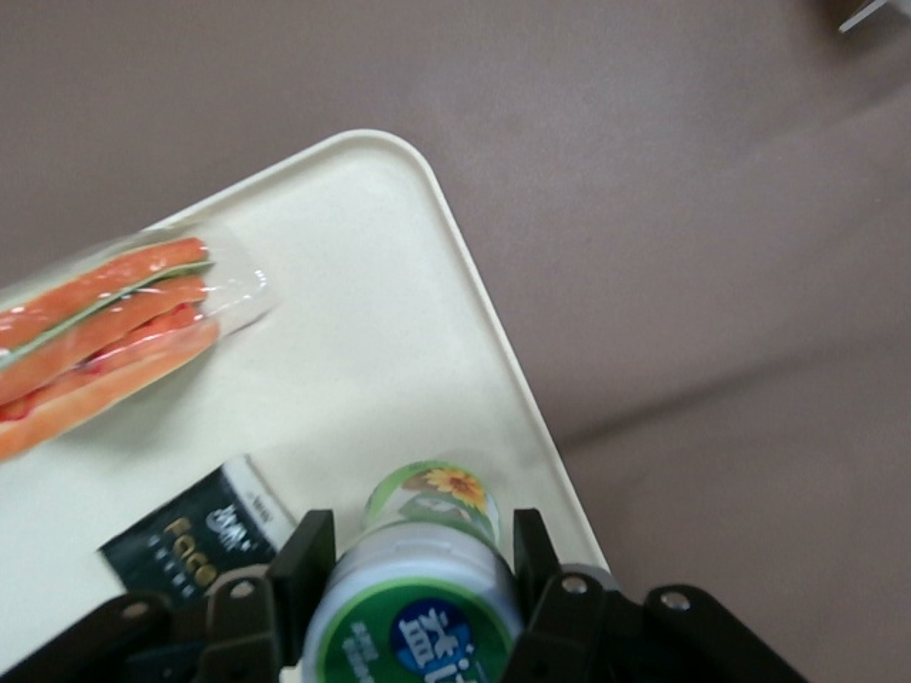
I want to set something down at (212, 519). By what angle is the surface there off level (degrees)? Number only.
8
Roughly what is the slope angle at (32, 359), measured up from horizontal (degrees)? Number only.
71
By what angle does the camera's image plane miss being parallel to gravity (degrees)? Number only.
84
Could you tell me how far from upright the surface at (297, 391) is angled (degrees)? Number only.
90
